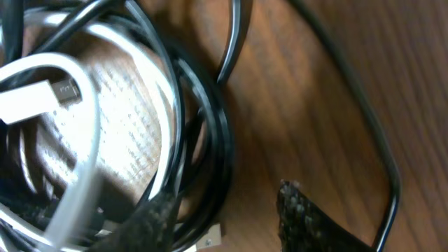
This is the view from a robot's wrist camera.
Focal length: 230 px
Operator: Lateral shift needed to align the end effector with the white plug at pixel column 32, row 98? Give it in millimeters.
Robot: left: 73
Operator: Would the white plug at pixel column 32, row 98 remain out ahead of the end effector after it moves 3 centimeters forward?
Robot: no
